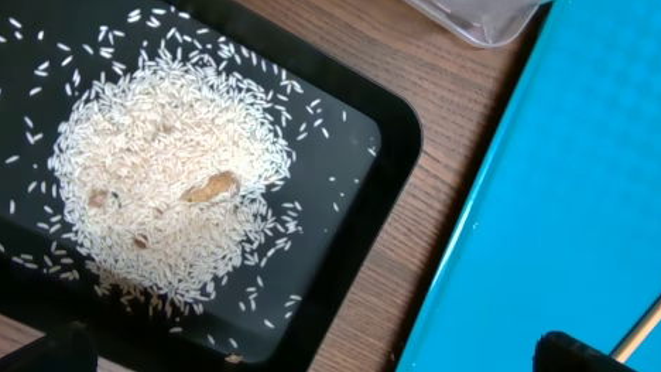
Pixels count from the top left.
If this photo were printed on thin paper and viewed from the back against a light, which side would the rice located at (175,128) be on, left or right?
right
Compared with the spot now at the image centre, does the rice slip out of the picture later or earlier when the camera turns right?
earlier
